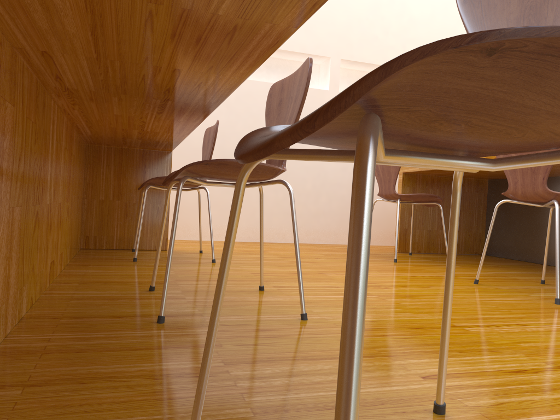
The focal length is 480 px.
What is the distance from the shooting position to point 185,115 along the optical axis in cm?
153

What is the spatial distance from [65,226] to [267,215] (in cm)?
197

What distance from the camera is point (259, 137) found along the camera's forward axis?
0.49 m

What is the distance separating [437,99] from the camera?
307 mm

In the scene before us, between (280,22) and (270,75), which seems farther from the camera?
(270,75)

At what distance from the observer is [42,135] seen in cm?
126

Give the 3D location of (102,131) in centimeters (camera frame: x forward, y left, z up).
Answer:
(203, 74, 33)

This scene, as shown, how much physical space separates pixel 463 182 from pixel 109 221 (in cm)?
244

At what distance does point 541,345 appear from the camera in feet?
3.65

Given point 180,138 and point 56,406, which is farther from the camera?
point 180,138

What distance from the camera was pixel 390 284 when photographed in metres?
1.93

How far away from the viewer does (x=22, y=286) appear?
1.10 meters

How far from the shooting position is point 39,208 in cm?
126

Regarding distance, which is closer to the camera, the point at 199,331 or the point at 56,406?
the point at 56,406

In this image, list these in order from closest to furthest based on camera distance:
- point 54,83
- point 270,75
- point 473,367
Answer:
point 473,367
point 54,83
point 270,75

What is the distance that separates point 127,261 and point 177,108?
102 cm

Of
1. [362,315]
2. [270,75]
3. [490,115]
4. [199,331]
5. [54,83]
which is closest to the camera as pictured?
[362,315]

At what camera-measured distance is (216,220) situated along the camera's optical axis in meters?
3.57

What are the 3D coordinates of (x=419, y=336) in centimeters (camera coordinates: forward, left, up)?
(114, -33, -30)

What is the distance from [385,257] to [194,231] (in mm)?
1375

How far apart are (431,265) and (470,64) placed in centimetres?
255

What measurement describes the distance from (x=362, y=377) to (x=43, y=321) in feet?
2.38

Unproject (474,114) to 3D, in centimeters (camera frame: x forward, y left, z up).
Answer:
(33, -13, 6)
